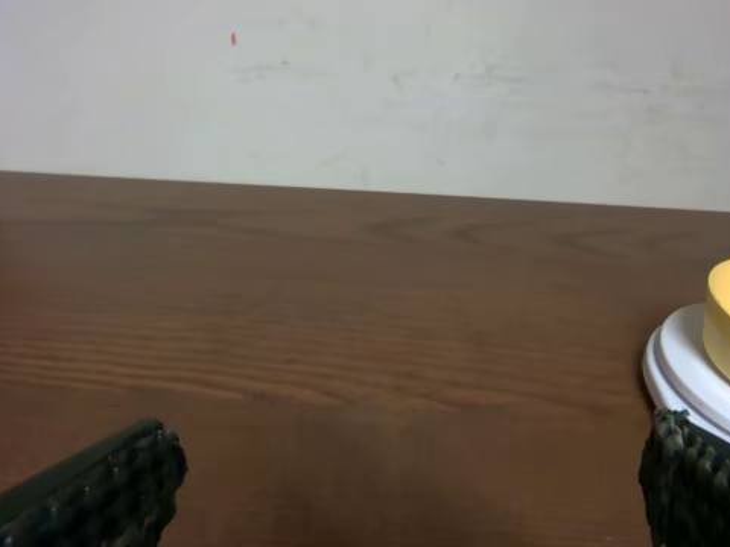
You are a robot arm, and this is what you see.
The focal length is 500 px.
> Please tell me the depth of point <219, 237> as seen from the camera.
19.6 in
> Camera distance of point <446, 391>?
12.7 in
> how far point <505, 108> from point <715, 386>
14.8 in
